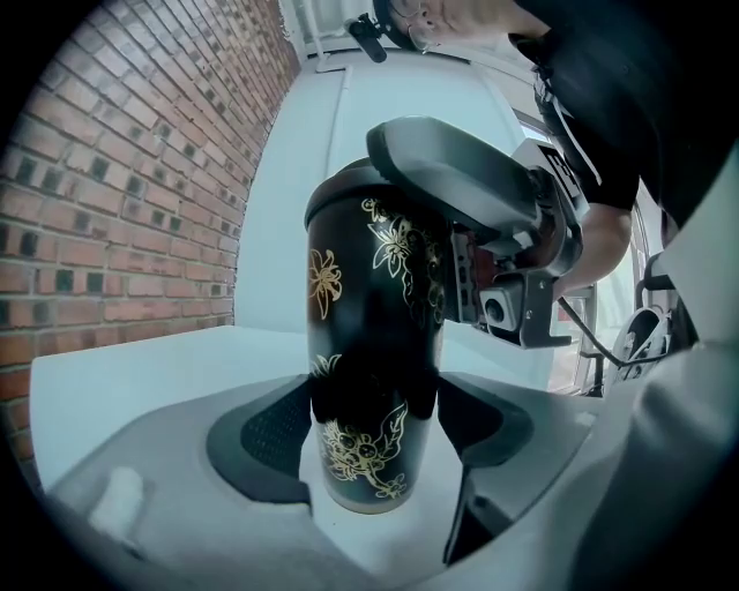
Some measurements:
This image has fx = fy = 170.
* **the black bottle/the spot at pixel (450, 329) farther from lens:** The spot at pixel (450, 329)
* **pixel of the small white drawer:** Not in view
